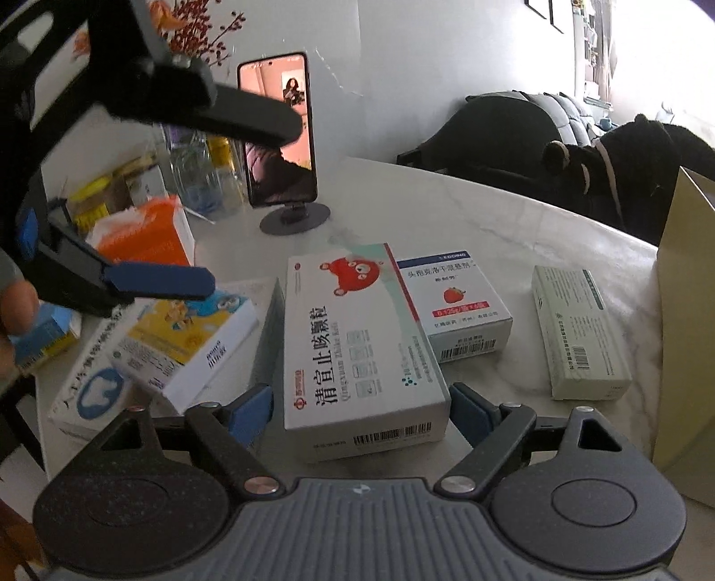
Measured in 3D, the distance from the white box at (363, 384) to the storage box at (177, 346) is 10.2 centimetres.
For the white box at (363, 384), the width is 7.2 centimetres.
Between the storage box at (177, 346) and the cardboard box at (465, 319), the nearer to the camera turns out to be the storage box.
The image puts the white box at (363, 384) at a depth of 14.9 centimetres.
